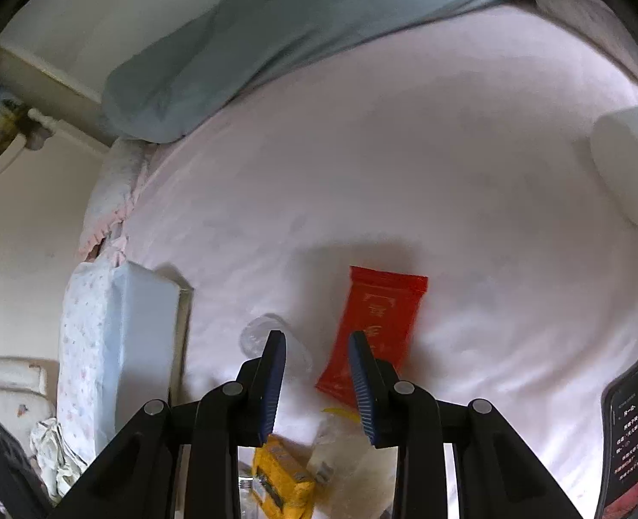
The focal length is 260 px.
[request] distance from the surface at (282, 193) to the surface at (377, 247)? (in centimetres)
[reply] 14.6 cm.
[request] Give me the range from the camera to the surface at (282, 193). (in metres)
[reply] 0.312 m.
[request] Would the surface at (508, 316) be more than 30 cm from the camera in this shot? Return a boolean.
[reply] False
